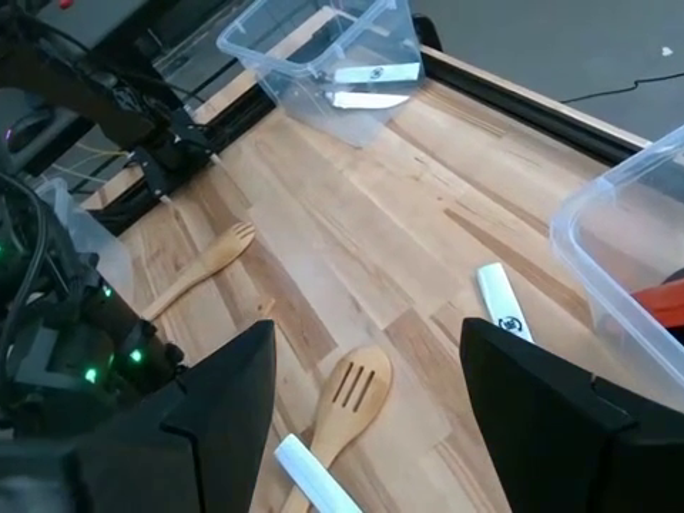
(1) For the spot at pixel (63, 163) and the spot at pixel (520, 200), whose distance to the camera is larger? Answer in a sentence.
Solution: Of the spot at pixel (63, 163) and the spot at pixel (520, 200), the one with the larger depth is the spot at pixel (63, 163).
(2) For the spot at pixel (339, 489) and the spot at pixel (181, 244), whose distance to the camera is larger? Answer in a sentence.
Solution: Of the spot at pixel (339, 489) and the spot at pixel (181, 244), the one with the larger depth is the spot at pixel (181, 244).
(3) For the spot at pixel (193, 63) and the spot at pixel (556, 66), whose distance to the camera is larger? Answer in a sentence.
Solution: Of the spot at pixel (193, 63) and the spot at pixel (556, 66), the one with the larger depth is the spot at pixel (193, 63).
